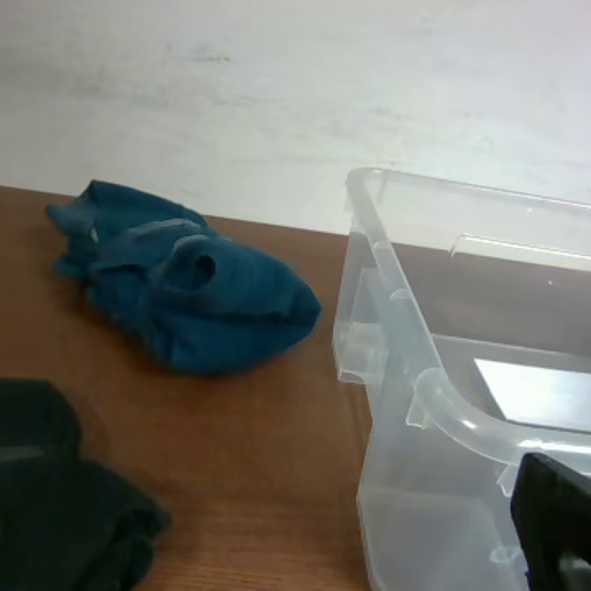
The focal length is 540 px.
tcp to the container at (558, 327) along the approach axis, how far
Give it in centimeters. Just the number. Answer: 32.5
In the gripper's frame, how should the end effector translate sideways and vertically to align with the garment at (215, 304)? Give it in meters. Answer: left 0.030; down 0.091
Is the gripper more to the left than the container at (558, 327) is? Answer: Yes.
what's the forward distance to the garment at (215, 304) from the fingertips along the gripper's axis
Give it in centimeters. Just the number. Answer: 25.0
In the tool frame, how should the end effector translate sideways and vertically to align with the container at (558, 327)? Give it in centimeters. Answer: right 25.5; down 15.1
